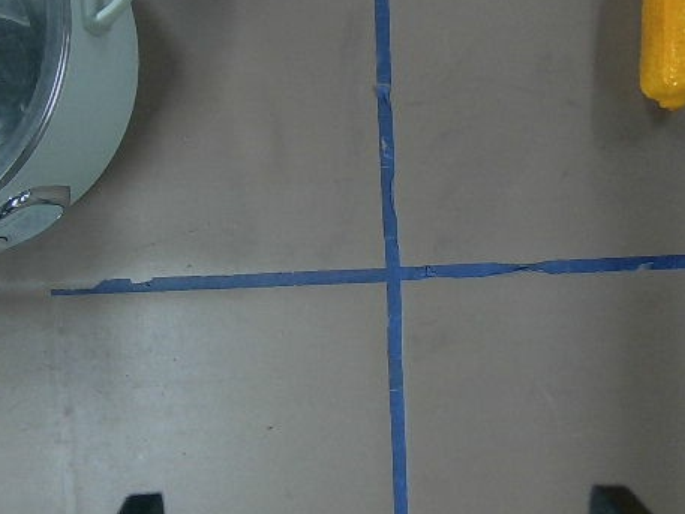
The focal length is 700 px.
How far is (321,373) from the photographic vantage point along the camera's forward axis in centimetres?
51.0

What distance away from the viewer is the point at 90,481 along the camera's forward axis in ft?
1.699

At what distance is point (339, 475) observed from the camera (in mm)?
515

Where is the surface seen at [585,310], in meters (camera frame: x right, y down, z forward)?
(0.173, 0.039, 0.505)

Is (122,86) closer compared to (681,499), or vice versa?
(122,86)

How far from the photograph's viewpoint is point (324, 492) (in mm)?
516

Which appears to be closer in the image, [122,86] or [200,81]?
[122,86]

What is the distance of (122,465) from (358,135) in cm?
30.0

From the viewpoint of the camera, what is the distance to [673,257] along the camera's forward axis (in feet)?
1.645

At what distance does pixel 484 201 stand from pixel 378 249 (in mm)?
83

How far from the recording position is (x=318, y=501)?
1.695ft

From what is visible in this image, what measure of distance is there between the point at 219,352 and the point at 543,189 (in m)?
0.261

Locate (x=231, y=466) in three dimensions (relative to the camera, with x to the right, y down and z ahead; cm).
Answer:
(-8.2, 15.6, 51.5)

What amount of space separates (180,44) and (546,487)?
415 millimetres

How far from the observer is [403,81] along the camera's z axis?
1.618 feet

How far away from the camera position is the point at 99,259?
0.505 meters

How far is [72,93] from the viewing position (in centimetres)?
37.4

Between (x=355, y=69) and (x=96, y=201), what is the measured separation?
0.209m

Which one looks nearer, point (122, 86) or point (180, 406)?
point (122, 86)

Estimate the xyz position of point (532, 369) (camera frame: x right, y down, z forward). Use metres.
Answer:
(0.137, 0.081, 0.508)
